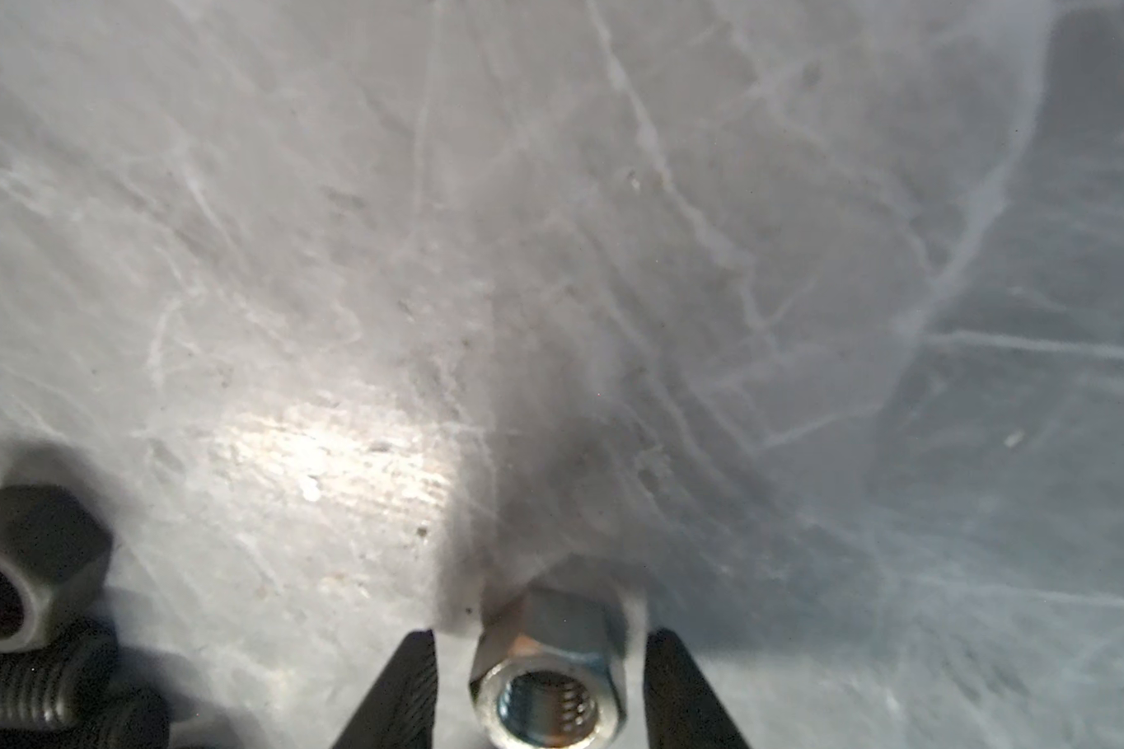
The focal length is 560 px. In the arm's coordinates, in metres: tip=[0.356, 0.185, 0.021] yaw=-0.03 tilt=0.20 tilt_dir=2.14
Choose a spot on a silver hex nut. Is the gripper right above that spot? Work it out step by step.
Silver hex nut: pixel (550, 699)
Going straight down, the gripper lands at: (534, 661)
Error right in the image ≈ 0.002 m
Error up in the image ≈ -0.008 m
Image right, in the arm's axes = (cos(yaw), sin(yaw)) = (cos(-0.03), sin(-0.03)) = (1.000, -0.030)
Image up, in the arm's axes = (-sin(yaw), cos(yaw)) = (0.030, 1.000)
Move = error right × image right + error up × image up = 0.002 × (1.000, -0.030) + (-0.008) × (0.030, 1.000) = (0.002, -0.008) m
Goal = tip + move = (0.356, 0.185) + (0.002, -0.008) = (0.358, 0.177) m
Length of the move = √(0.002² + (-0.008)²) = 0.008 m
Lined up (within 0.02 m)? 0.008 < 0.02, so yes
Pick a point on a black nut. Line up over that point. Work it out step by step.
Black nut: pixel (11, 571)
Going straight down, the gripper lands at: (534, 661)
Error right in the image ≈ -0.086 m
Error up in the image ≈ 0.015 m
Image right, in the arm's axes = (cos(yaw), sin(yaw)) = (cos(-0.03), sin(-0.03)) = (1.000, -0.030)
Image up, in the arm's axes = (-sin(yaw), cos(yaw)) = (0.030, 1.000)
Move = error right × image right + error up × image up = -0.086 × (1.000, -0.030) + 0.015 × (0.030, 1.000) = (-0.086, 0.018) m
Goal = tip + move = (0.356, 0.185) + (-0.086, 0.018) = (0.270, 0.203) m
Length of the move = √((-0.086)² + 0.018²) = 0.088 m
Lined up to begin with (within 0.02 m)? 0.088 ≥ 0.02, so no
